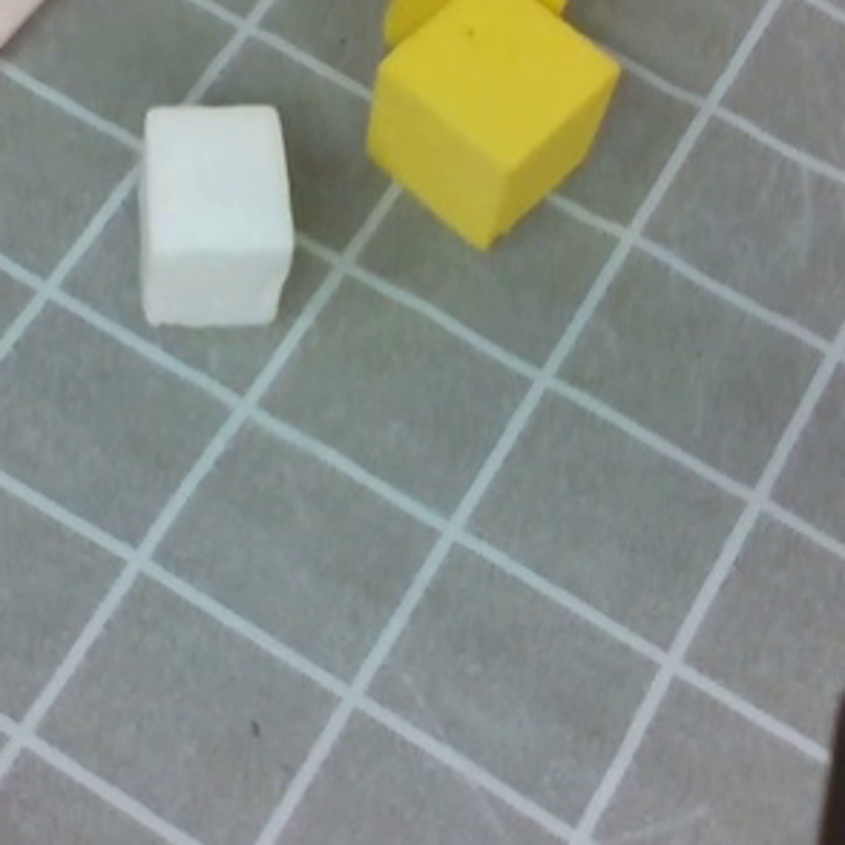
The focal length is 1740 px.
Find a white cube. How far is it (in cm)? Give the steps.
Position in the image: (219, 214)
Edge pixels: (216, 107), (216, 326)
Apparent size = 326 - 107 = 219 px
Actual size ≈ 4.6 cm
Depth = focal length × actual size / apparent size = 1740 × 4.6 / 219 = 36.5 cm
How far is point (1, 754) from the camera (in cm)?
32.7
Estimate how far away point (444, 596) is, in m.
0.34
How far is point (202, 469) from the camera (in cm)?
35.2
